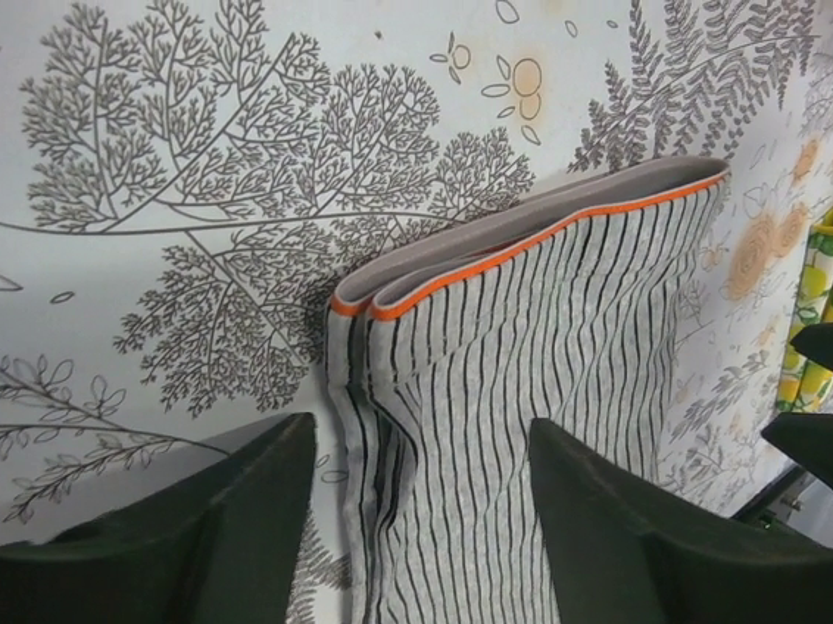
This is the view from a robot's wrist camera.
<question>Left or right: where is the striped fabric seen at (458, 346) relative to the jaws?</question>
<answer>Right</answer>
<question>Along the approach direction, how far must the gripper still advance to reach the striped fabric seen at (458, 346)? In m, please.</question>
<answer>0.025 m</answer>
